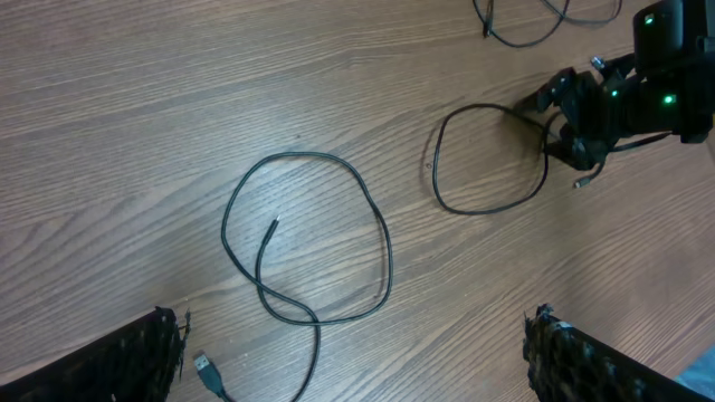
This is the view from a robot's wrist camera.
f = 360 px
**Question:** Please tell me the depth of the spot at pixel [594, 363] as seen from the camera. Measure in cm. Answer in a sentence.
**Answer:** The spot at pixel [594, 363] is at a depth of 7.2 cm.

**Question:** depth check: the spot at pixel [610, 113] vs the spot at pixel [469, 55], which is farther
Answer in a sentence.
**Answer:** Out of the spot at pixel [610, 113] and the spot at pixel [469, 55], the one further from the camera is the spot at pixel [469, 55].

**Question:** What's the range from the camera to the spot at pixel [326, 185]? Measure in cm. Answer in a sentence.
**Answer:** Relative to the camera, the spot at pixel [326, 185] sits at a depth of 44.8 cm.

